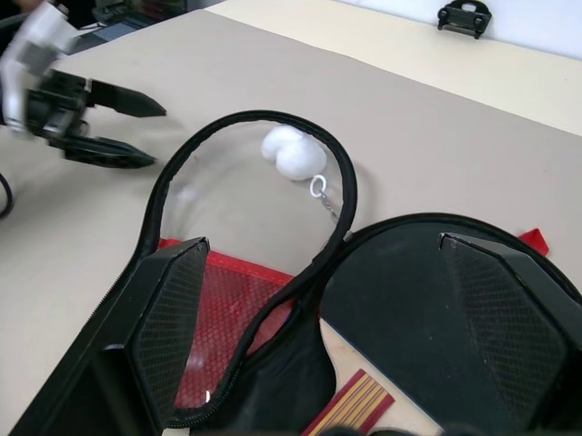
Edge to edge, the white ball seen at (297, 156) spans 5.9 centimetres.
